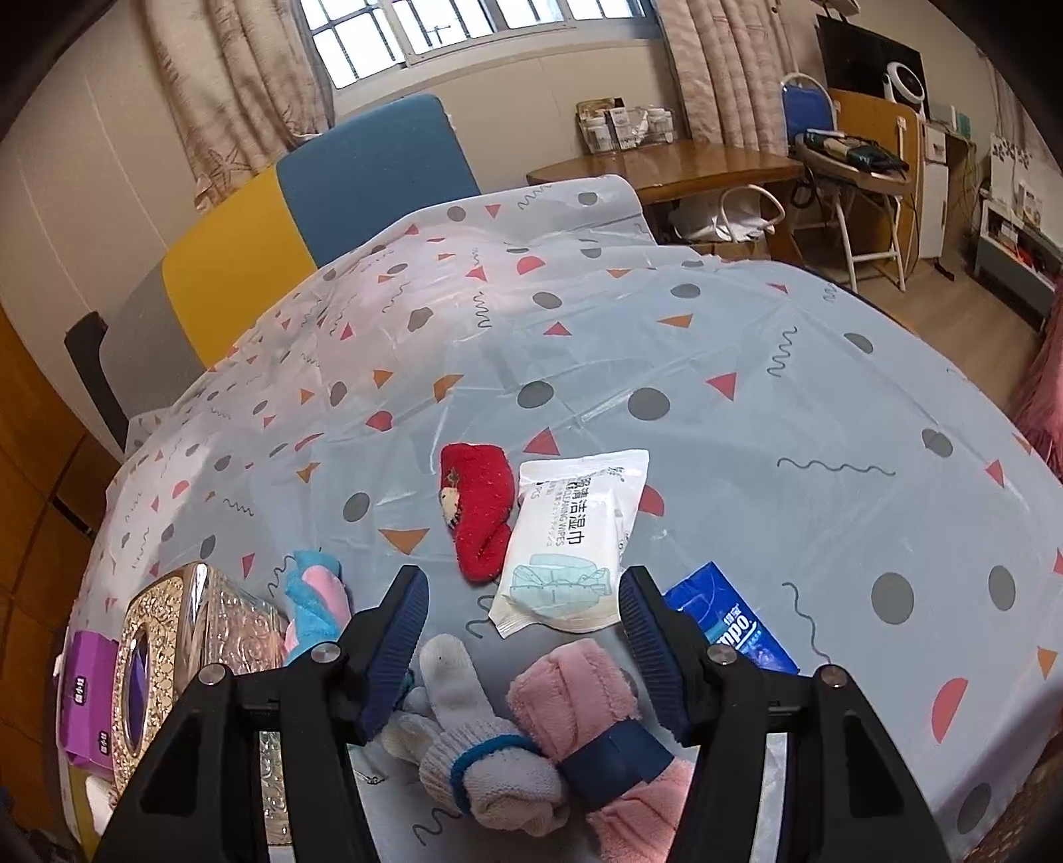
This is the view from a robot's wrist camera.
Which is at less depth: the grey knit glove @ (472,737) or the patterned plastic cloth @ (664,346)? the grey knit glove
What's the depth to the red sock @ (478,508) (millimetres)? 243 mm
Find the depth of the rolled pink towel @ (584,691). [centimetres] 14.9 cm
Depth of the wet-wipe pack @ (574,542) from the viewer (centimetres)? 20.6 cm
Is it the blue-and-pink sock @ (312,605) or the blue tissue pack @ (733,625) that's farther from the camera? the blue-and-pink sock
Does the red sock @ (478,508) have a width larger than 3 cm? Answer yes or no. yes
